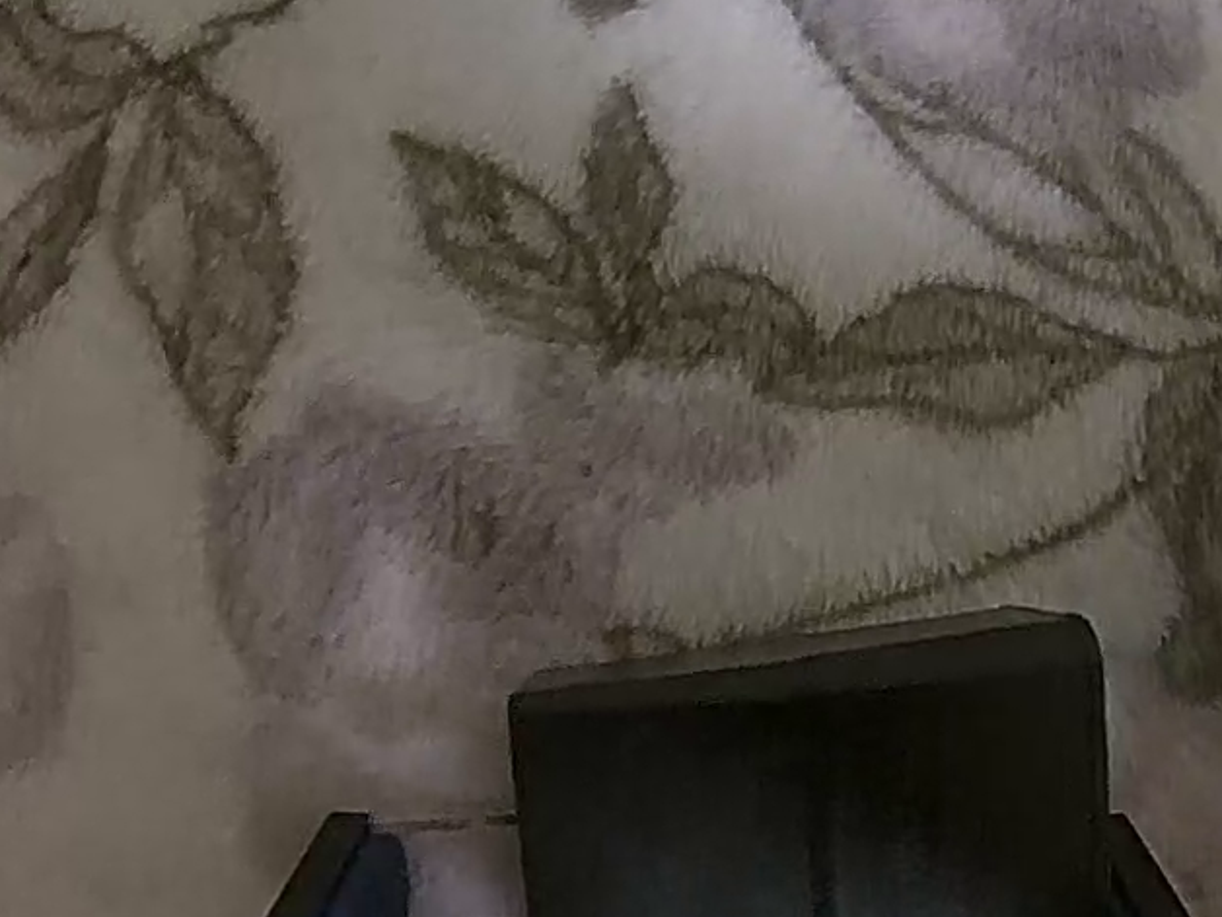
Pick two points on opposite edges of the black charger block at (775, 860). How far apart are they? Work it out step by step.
Real size: about 5.2 cm
Opposite edges: (523, 879), (1109, 837)
Size in pixels = sqrt((1109 - 523)^2 + (879 - 837)^2) = 588 px
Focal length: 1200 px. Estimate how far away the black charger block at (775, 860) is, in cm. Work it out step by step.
Distance = focal length * real size / size in pixels = 1200 * 5.2 / 588 = 10.6 cm
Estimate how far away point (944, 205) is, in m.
0.129
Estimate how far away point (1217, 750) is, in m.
0.130
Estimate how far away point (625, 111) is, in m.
0.126
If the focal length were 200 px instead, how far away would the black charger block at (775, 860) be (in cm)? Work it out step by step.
Distance = focal length * real size / size in pixels = 200 * 5.2 / 588 = 1.8 cm
